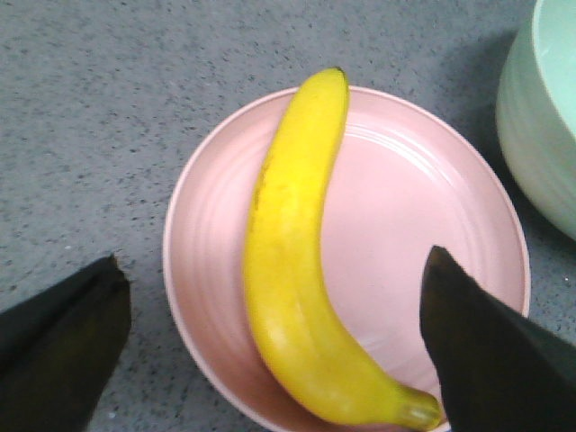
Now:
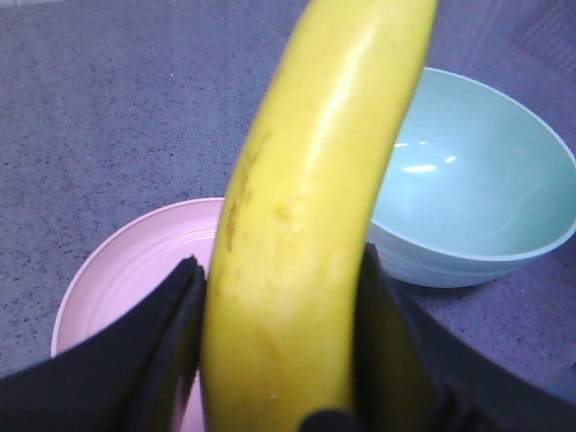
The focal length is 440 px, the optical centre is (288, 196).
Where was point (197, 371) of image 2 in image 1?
on the gripper
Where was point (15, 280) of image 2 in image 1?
[132, 151]
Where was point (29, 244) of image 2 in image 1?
[147, 110]
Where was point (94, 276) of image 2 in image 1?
[224, 170]
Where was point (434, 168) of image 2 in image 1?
out of view
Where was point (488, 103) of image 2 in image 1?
out of view
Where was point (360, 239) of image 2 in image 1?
moved
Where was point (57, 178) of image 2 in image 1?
[179, 31]
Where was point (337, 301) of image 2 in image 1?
moved
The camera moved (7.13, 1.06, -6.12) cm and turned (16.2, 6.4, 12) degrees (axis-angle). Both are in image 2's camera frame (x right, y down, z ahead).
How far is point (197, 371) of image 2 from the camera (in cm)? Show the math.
Match in image 1: it moves with the camera, so can't triangulate
Depth by eye ~ 11.1 cm
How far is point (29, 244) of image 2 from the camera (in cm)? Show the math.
Match in image 1: (147, 110)
Lens distortion: small
Without the rotation = (147, 110) rotated by (-16.2, -6.4, -12) degrees = (89, 272)
Shift in x = 89 - 29 = 60 px
Pixels from centre = 89 - 288 = -199 px
Depth = (focal length * move right - pixels from centre * move ahead) / shift = (440 * 7.13 - (-199) * (-6.12)) / 60 = (3137.2 - 1217.88) / 60 = 1919.32 / 60 = 32.0 cm
